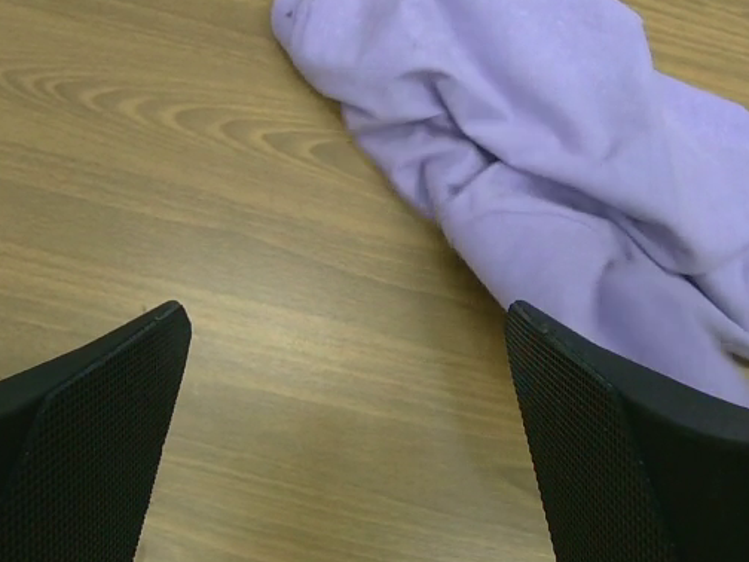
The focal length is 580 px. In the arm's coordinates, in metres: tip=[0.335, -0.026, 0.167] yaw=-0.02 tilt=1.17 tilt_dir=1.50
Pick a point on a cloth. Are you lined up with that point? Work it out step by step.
Cloth: pixel (610, 195)
Spot straight below the gripper: (321, 366)
Offset right in the image ≈ 0.138 m
Offset up in the image ≈ 0.080 m
Image right, in the arm's axes = (cos(yaw), sin(yaw)) = (cos(-0.02), sin(-0.02)) = (1.000, -0.020)
Image up, in the arm's axes = (-sin(yaw), cos(yaw)) = (0.020, 1.000)
Move = offset right · image right + offset up · image up = 0.138 · (1.000, -0.020) + 0.080 · (0.020, 1.000) = (0.140, 0.077) m
New position = tip + move = (0.335, -0.026) + (0.140, 0.077) = (0.475, 0.051) m
Length of the move = √(0.140² + 0.077²) = 0.160 m
Lined up (within 0.02 m)? 0.160 ≥ 0.02, so no
